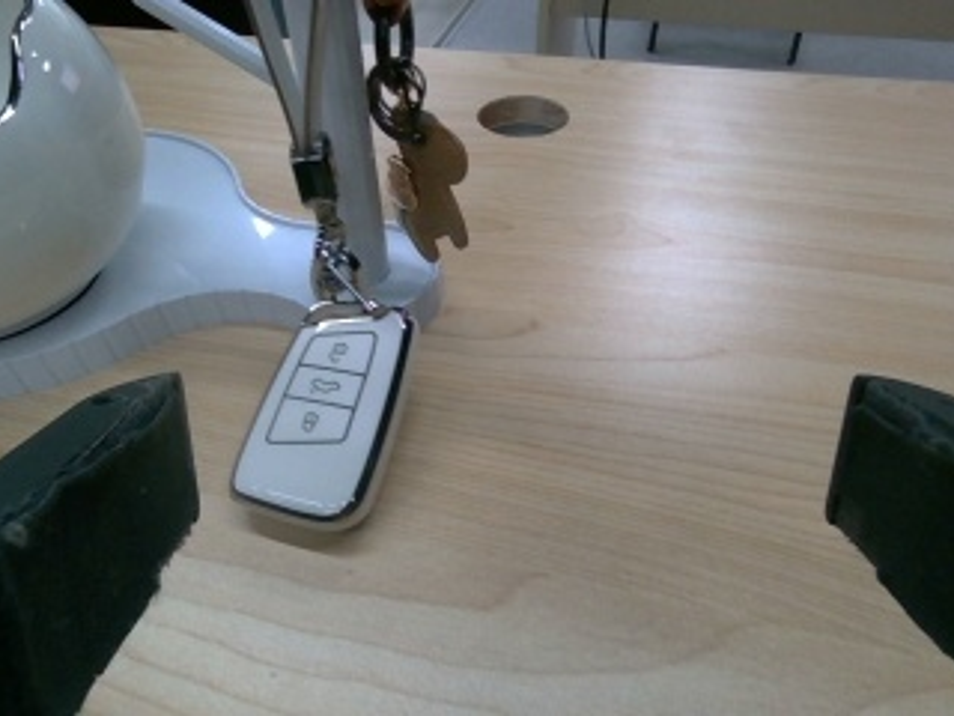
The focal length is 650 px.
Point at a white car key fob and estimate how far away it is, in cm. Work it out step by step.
Pixel: (326, 425)
Endpoints: (293, 521), (363, 312)
Apparent span = √((363 - 293)² + (521 - 312)²) = 220 px
True span ≈ 6.3 cm
Distance = focal length × true span / apparent span = 650 × 6.3 / 220 = 18.6 cm
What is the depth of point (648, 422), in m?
0.205
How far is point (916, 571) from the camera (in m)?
0.074
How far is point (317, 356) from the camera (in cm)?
18.7
